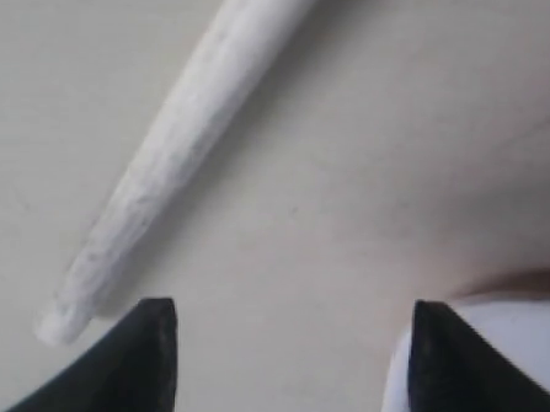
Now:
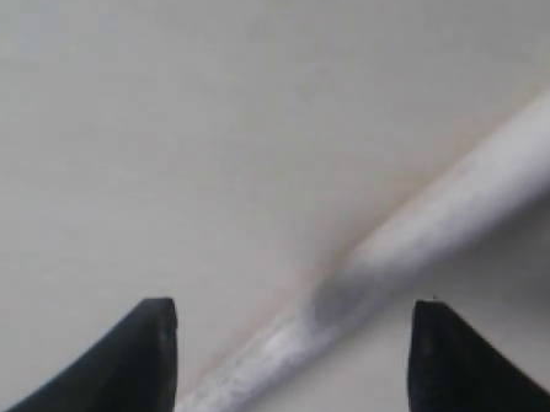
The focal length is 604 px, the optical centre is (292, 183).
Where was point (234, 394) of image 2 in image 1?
[93, 256]
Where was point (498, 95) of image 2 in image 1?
out of view
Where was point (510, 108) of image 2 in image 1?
out of view
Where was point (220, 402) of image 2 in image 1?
[82, 271]
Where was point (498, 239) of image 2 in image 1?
[321, 42]
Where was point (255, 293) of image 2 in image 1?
[95, 146]
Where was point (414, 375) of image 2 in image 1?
on the gripper
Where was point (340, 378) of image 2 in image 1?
[207, 234]
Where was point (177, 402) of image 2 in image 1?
[51, 287]
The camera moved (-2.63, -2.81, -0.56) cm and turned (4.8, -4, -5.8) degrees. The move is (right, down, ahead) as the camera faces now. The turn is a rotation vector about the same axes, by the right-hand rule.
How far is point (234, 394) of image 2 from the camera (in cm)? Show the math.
Same point in image 1: (93, 256)
Lens distortion: small
Corrected for the turn = (93, 256) rotated by (-4.8, 4, 5.8) degrees = (128, 288)
Shift in x = 128 - 234 = -106 px
Pixels from centre = 128 - 292 = -164 px
Depth = (focal length * move right - pixels from centre * move ahead) / shift = (604 * (-2.63) - (-164) * (-0.56)) / (-106) = (-1588.52 - 91.84) / (-106) = -1680.36 / (-106) = 15.9 cm
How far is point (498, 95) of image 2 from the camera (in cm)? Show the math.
Same point in image 1: out of view, so can't triangulate
Depth: about 10.6 cm
